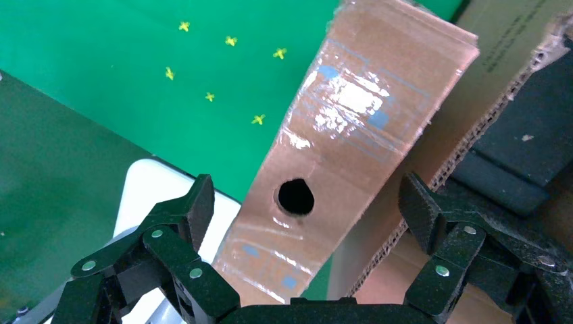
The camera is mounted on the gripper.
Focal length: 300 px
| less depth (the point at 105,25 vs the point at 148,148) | point at 105,25 |
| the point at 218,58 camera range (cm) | 36 |
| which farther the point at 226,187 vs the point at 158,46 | point at 226,187 |
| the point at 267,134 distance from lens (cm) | 39 |
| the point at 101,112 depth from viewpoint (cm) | 44 |
